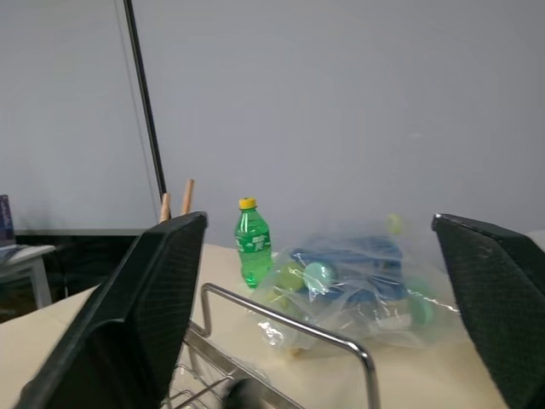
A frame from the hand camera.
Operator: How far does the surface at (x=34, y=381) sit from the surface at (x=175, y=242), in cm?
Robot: about 3.5 cm
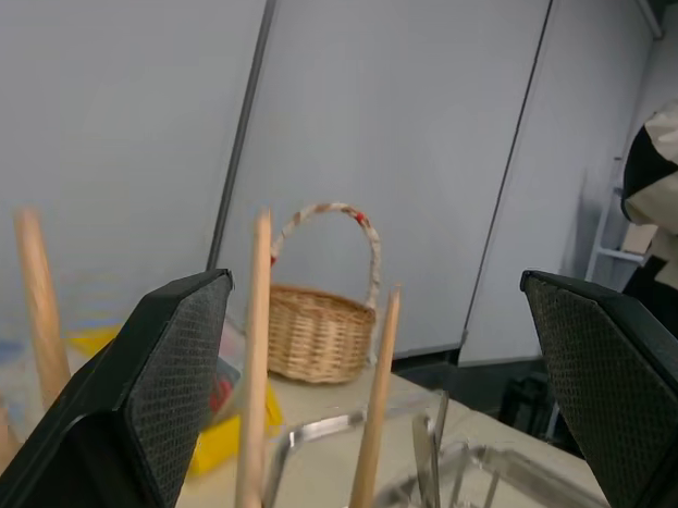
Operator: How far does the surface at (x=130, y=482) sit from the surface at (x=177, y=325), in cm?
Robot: about 2.4 cm
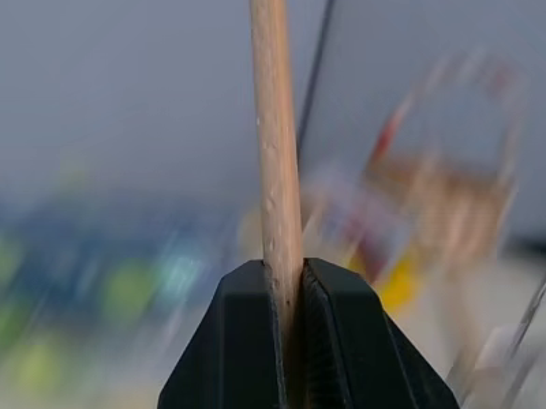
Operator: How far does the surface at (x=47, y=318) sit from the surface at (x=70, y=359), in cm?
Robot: about 3.4 cm
